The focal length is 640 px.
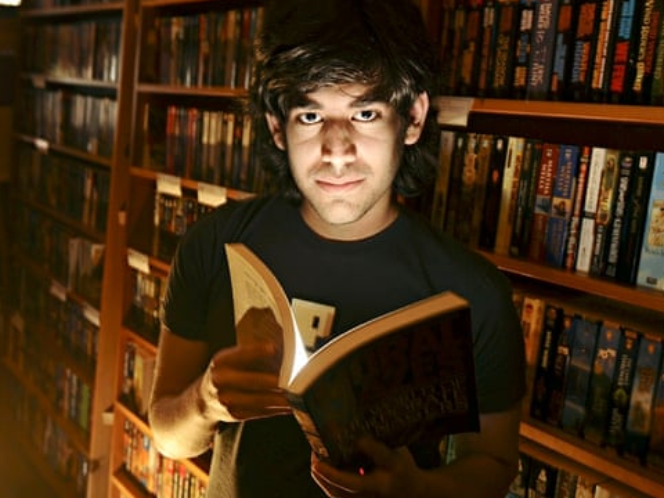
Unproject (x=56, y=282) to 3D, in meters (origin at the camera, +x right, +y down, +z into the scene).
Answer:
(-1.14, 0.14, 2.65)

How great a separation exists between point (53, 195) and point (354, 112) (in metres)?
2.22

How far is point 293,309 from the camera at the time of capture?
0.98m

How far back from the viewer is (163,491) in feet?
6.63

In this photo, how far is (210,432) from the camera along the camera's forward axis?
1.03m

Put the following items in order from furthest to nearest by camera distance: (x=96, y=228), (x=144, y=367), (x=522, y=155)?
(x=96, y=228) > (x=144, y=367) > (x=522, y=155)

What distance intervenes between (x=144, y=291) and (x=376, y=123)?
1379 millimetres

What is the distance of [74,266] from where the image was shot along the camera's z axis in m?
2.54

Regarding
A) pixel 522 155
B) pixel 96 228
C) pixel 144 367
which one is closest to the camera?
pixel 522 155

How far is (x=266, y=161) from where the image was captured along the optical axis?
43.7 inches

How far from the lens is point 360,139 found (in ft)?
2.98

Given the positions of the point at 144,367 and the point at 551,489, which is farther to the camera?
the point at 144,367

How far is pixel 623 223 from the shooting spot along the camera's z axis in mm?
1007

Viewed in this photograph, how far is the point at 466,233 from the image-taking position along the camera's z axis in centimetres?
120

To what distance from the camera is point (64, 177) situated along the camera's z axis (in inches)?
104

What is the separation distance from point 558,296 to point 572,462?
11.6 inches

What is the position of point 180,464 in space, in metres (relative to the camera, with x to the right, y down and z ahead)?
(-0.45, 0.64, 1.91)

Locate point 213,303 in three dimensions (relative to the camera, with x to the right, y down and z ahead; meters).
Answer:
(-0.20, 0.09, 1.07)

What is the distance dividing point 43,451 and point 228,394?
2.28 metres

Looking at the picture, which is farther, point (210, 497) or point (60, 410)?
point (60, 410)

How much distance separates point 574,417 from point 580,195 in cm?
38

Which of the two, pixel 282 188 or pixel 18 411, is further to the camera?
pixel 18 411

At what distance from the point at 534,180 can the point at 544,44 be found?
0.23m
